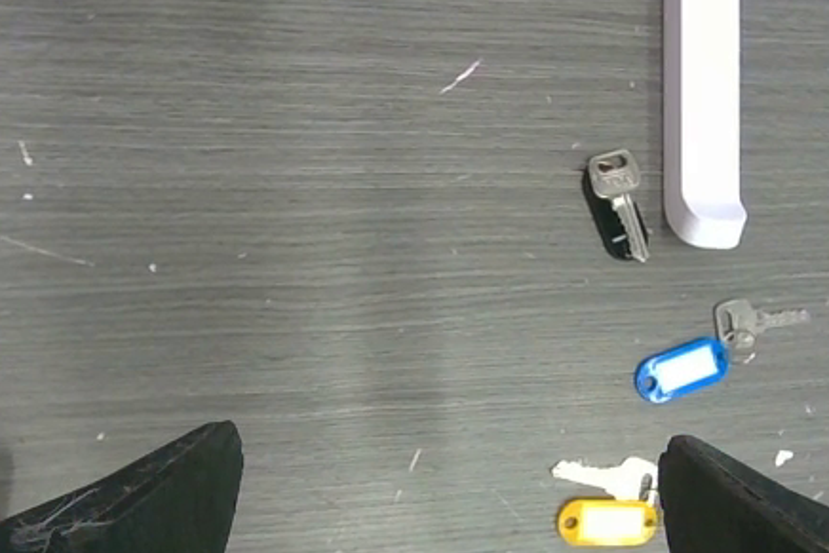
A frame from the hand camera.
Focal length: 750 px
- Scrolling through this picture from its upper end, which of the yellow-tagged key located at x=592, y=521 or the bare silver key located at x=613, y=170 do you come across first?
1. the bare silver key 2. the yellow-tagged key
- 1
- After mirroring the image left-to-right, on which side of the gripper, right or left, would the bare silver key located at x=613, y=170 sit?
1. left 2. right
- 1
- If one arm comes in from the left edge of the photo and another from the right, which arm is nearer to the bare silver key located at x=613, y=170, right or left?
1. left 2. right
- 2
